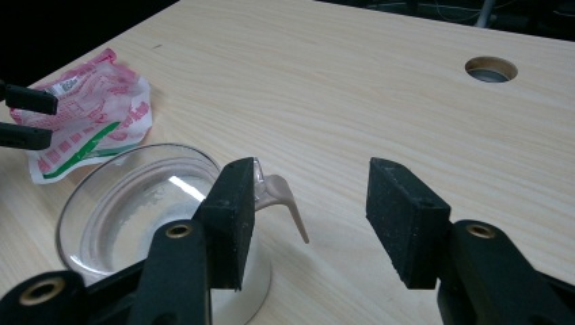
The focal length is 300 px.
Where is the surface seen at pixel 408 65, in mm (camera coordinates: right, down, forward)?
(142, -113, 338)

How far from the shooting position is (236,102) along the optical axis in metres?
0.34

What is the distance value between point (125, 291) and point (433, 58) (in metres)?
0.38

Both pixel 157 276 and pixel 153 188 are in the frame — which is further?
pixel 153 188

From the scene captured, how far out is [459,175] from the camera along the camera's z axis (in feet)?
0.79

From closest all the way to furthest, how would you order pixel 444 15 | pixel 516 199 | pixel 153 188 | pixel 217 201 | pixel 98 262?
pixel 217 201
pixel 98 262
pixel 153 188
pixel 516 199
pixel 444 15

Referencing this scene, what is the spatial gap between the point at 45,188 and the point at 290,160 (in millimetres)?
252

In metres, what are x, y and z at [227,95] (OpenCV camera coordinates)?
(-0.071, -0.081, 0.352)

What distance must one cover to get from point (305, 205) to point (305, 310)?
0.263ft

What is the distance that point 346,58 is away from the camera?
36.5 centimetres

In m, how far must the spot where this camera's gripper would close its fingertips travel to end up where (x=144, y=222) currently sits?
0.10

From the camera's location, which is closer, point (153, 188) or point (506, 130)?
point (153, 188)

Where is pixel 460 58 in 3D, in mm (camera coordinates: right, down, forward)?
(199, -119, 333)

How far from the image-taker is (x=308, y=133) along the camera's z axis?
0.29m

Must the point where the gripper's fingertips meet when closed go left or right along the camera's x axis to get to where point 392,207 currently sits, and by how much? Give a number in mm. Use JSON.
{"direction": "right", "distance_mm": 22}

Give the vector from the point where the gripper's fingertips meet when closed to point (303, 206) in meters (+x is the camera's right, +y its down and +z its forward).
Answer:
(0.005, 0.027, 0.130)

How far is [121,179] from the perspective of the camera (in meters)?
0.16

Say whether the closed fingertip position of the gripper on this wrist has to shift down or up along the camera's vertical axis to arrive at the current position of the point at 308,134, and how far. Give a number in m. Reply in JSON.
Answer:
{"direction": "up", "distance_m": 0.037}

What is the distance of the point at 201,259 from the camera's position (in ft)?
0.20

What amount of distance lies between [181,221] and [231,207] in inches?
0.50

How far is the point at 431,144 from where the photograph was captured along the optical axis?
0.864 feet

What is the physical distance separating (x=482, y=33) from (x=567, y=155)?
197 mm

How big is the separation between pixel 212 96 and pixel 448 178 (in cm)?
26.7

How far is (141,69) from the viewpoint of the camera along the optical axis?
42.2 cm

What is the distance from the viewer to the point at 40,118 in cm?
34.9

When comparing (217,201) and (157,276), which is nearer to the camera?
(157,276)

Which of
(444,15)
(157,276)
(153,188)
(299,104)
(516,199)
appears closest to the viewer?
(157,276)
